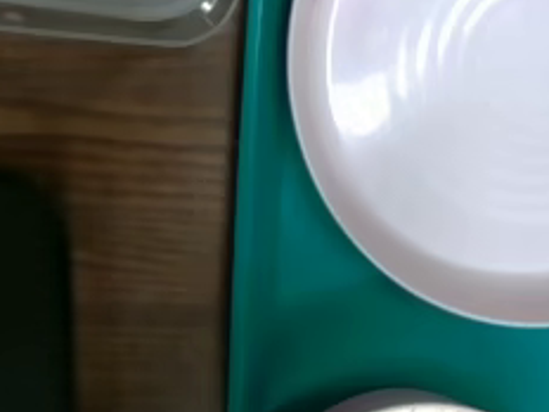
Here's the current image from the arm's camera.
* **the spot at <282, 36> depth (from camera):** 27.2 cm
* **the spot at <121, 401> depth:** 29.0 cm
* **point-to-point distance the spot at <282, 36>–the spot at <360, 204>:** 6.4 cm
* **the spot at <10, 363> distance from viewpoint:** 28.1 cm
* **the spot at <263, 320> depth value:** 28.4 cm
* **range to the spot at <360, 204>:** 27.5 cm
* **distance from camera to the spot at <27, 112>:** 27.5 cm
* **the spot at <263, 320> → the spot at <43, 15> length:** 13.0 cm
